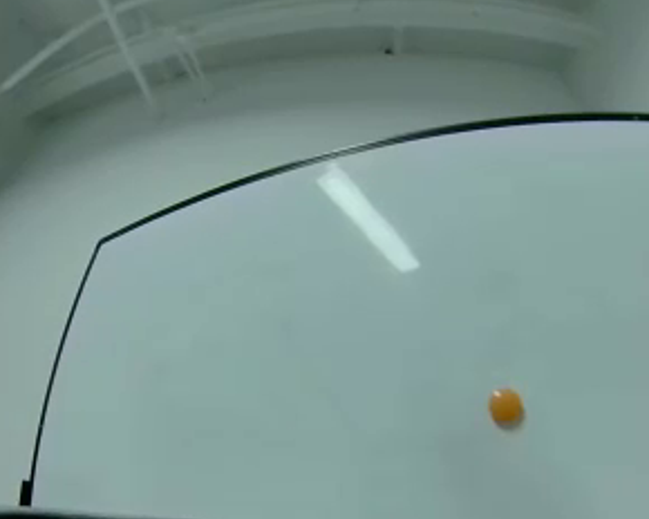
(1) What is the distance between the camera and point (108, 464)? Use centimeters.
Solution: About 40.7 centimeters.
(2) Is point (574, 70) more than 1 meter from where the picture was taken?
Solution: Yes.
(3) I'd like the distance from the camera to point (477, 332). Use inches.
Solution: About 12.1 inches.
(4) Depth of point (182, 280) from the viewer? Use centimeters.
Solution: About 55.0 centimeters.
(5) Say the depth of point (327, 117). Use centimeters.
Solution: About 167.0 centimeters.
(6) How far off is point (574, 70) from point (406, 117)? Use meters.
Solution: About 1.140 meters.
